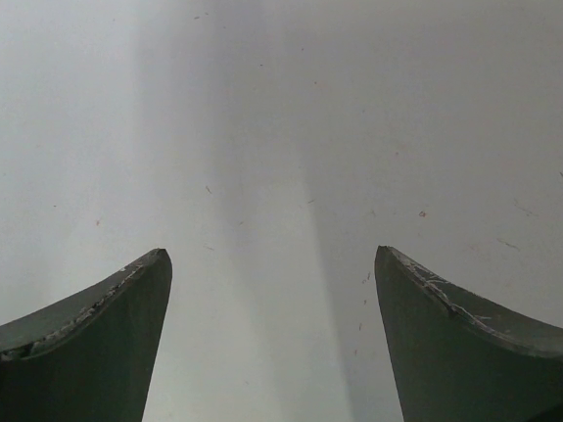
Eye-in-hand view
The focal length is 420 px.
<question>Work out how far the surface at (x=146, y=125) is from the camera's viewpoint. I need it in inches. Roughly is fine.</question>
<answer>Maybe 12 inches.</answer>
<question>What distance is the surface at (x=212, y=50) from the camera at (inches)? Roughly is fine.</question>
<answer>It's 13 inches away.</answer>
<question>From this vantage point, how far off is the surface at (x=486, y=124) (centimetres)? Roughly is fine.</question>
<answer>About 31 centimetres.</answer>
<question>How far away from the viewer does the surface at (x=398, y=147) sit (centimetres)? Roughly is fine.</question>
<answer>I'd estimate 30 centimetres.</answer>
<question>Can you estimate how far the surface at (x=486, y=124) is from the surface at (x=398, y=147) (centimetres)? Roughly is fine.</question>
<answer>About 7 centimetres.</answer>
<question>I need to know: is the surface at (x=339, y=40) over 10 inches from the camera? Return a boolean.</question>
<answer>true</answer>
